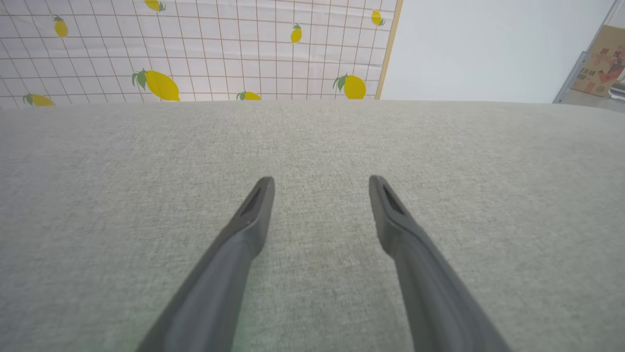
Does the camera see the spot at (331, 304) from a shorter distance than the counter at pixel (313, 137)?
yes
